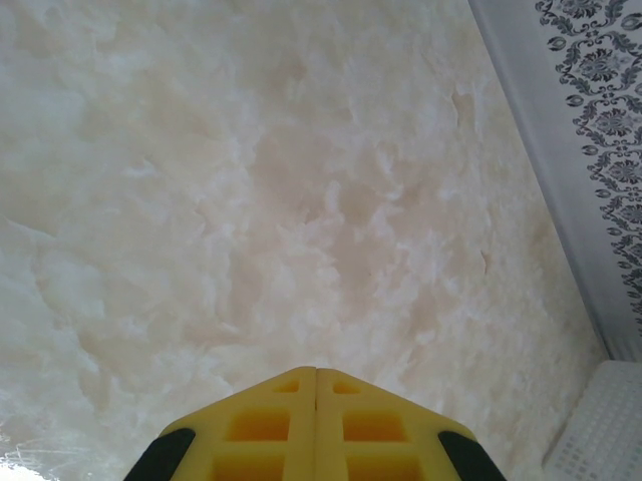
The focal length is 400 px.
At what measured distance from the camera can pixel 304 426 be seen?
6.6cm

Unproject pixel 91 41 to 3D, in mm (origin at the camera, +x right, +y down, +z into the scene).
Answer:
(-119, -108, 209)

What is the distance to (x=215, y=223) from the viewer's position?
25.8cm

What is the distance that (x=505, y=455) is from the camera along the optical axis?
1.600 ft

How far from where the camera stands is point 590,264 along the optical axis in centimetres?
50.8

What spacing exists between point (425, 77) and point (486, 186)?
0.128m

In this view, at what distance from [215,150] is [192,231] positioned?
0.177 ft

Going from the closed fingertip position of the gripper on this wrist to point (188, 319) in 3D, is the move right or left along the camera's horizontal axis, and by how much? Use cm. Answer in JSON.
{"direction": "left", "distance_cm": 8.4}

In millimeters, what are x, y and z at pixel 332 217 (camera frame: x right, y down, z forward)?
(14, -20, 304)

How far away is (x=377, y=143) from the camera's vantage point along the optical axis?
0.315 m

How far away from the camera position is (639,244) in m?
0.443

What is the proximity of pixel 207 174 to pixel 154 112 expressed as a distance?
4.7 centimetres

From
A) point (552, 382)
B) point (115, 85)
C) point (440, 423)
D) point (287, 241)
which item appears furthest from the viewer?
point (552, 382)

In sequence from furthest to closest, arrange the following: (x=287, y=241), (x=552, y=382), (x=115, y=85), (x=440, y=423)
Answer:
(x=552, y=382) → (x=287, y=241) → (x=115, y=85) → (x=440, y=423)

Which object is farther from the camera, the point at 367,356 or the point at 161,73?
the point at 367,356

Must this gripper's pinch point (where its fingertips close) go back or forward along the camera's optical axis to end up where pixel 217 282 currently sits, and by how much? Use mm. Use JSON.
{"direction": "forward", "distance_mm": 171}

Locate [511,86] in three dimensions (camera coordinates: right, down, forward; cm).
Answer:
(19.4, -15.5, 38.7)

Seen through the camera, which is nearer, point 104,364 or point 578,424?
point 104,364

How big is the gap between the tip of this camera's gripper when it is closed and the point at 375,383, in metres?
0.280

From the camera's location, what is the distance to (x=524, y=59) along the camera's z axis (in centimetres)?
36.9

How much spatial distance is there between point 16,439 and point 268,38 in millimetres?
282

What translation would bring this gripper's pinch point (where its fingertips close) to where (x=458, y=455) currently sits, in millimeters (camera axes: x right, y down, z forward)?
(21, -3, -35)

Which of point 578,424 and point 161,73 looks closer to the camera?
point 161,73

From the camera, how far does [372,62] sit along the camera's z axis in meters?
0.301

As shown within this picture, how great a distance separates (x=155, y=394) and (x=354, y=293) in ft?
0.537

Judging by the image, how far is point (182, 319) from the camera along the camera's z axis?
10.09 inches

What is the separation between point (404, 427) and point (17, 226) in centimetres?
22.3
